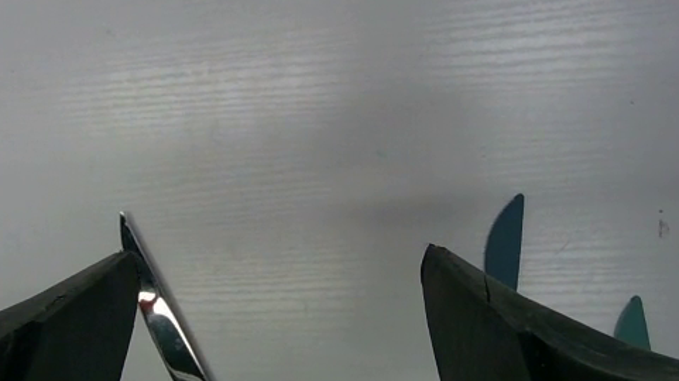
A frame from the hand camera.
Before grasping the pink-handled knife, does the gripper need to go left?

yes

